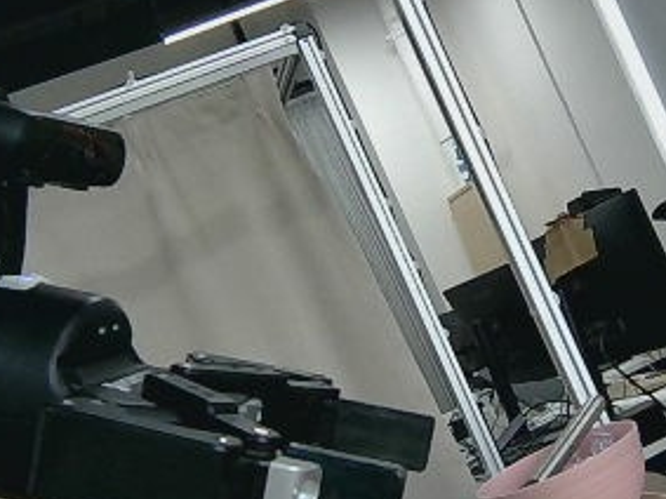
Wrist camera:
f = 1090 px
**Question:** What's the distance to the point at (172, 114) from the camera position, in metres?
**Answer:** 2.03

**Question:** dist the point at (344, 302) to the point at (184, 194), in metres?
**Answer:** 0.35

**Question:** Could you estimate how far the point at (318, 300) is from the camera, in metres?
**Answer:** 1.99

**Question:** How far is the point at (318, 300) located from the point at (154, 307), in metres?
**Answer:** 0.29

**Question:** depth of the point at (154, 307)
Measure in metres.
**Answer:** 1.96

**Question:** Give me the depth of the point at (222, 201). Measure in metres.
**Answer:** 2.01

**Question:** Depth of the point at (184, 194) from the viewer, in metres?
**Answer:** 2.01

